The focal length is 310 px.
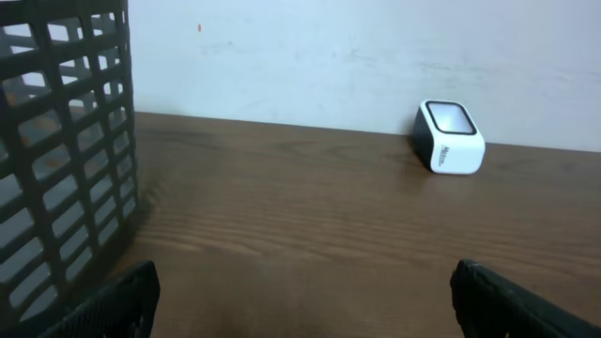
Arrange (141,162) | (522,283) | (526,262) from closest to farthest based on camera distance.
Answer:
(522,283) → (526,262) → (141,162)

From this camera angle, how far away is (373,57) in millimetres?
558

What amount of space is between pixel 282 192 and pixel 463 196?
0.884 ft

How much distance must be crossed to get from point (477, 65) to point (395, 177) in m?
0.28

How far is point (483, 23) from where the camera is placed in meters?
0.53

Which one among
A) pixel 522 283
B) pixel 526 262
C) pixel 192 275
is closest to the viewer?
pixel 192 275

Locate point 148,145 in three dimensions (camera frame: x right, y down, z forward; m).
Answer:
(-0.255, -0.040, 0.504)

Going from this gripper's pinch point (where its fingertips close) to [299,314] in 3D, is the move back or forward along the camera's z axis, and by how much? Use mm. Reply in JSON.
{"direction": "forward", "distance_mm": 172}

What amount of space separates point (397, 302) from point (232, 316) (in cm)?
15.2

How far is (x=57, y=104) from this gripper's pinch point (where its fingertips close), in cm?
18.5

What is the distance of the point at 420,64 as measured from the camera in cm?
56.3

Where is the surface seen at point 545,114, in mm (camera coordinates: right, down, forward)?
(489, -113, 609)

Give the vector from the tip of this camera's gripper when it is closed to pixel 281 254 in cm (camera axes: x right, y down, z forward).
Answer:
(-2.2, 5.7, 22.9)

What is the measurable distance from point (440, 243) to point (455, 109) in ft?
0.92

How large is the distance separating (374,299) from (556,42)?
58.1 cm

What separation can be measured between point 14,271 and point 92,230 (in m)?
0.06

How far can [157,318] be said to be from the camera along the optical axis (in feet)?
0.83

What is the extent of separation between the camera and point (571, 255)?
0.36 meters

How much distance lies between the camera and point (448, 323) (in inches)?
10.70

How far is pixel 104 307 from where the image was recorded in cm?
7.4

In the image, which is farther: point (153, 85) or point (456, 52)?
point (153, 85)

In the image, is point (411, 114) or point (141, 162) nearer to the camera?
point (141, 162)

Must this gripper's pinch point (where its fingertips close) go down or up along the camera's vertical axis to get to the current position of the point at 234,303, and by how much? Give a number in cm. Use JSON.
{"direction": "down", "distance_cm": 8.6}

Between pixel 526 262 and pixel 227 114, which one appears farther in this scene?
pixel 227 114

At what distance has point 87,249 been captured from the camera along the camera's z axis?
0.24 meters

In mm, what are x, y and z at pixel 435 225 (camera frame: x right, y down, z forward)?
(169, 71, 388)

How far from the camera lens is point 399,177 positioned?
0.48 metres
